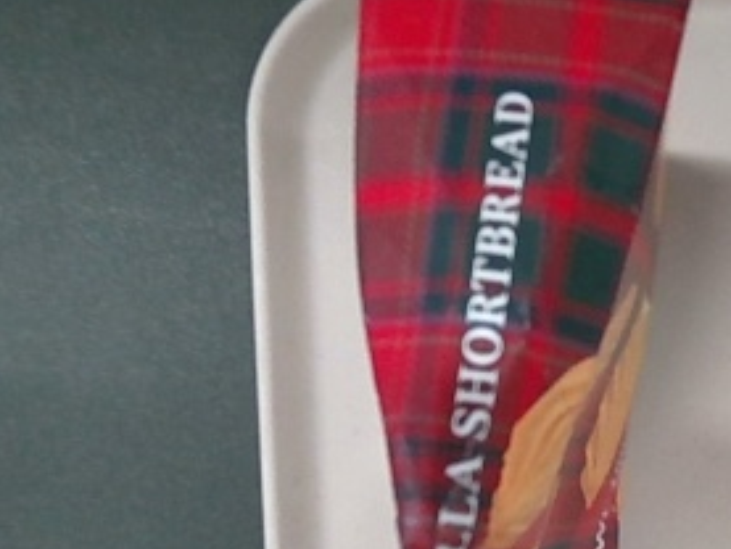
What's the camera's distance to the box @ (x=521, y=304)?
4.5 in.

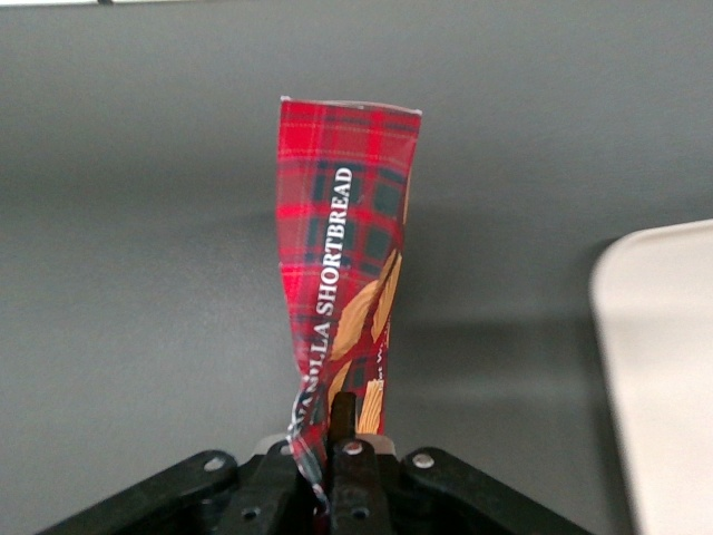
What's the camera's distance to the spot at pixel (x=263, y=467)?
4.3 in.

